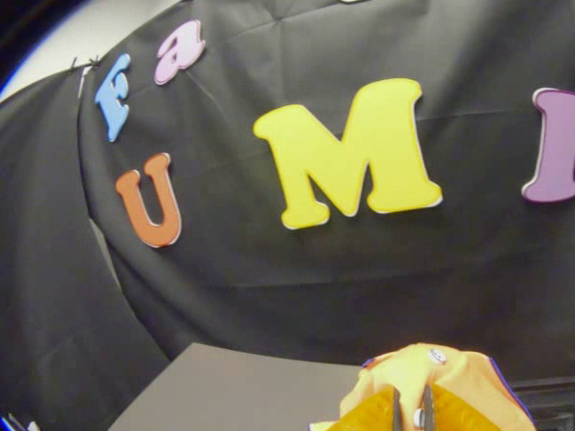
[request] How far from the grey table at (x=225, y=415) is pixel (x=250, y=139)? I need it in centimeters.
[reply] Approximately 62.2 centimeters
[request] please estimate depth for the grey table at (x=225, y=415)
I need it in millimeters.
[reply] Approximately 335 millimeters
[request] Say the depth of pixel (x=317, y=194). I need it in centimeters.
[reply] Approximately 68.5 centimeters
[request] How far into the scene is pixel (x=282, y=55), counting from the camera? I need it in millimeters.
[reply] Approximately 633 millimeters
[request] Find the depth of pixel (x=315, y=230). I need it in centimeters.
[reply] Approximately 71.8 centimeters
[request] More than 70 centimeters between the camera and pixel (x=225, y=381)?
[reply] No
